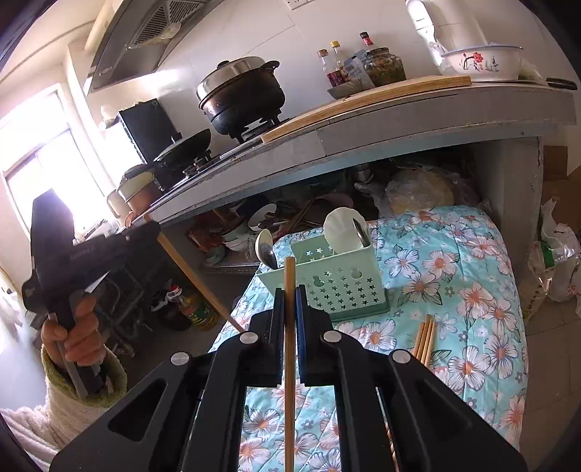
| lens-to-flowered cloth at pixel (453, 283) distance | 29.0 cm. |
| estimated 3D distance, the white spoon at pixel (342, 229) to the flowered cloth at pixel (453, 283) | 21.5 cm. |
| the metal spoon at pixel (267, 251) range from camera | 39.9 cm. |
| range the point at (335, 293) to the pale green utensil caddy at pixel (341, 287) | 1.9 cm. |
